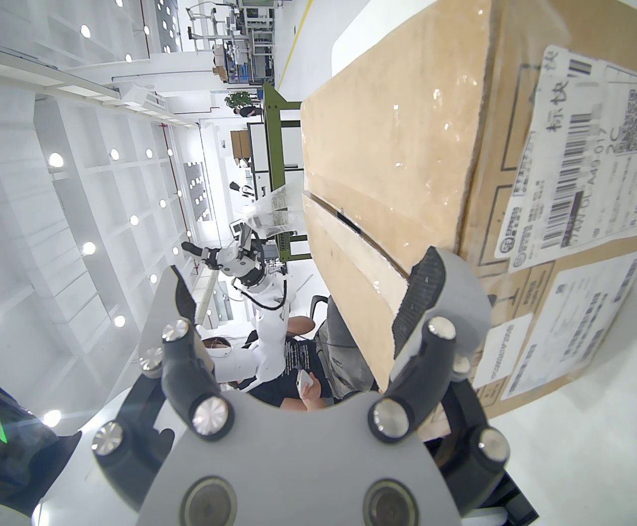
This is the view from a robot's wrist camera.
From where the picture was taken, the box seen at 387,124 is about 12 centimetres away.
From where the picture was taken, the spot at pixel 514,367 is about 13 centimetres away.
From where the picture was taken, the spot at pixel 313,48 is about 264 centimetres away.
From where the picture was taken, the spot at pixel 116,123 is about 488 centimetres away.
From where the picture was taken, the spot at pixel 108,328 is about 439 centimetres away.
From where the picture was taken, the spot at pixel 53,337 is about 361 centimetres away.
